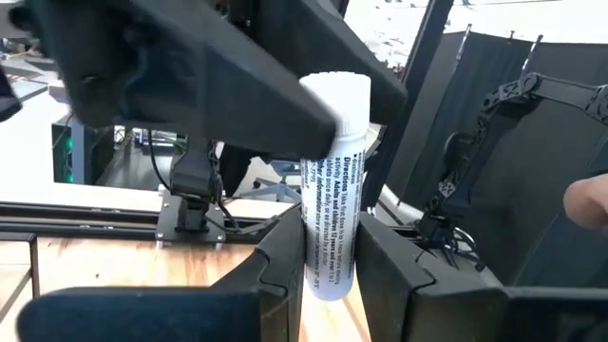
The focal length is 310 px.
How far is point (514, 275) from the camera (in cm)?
214.7
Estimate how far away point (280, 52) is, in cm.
10.9
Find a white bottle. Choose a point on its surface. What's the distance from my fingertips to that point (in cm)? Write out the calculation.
Where the fingertips would meet: at (334, 227), depth ≈ 11.0 cm
White bottle: at (331, 199), depth ≈ 8.9 cm
Ahead = object depth − fingertip depth = 8.9 − 11.0 = -2.1 cm
Right of the fingertips ≈ -0.3 cm
Down from the fingertips ≈ -1.2 cm
Total distance = √(ahead² + right² + down²) = √((-2.1)² + (-0.3)² + (-1.2)²) = 2.4 cm
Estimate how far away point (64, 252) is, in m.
0.494
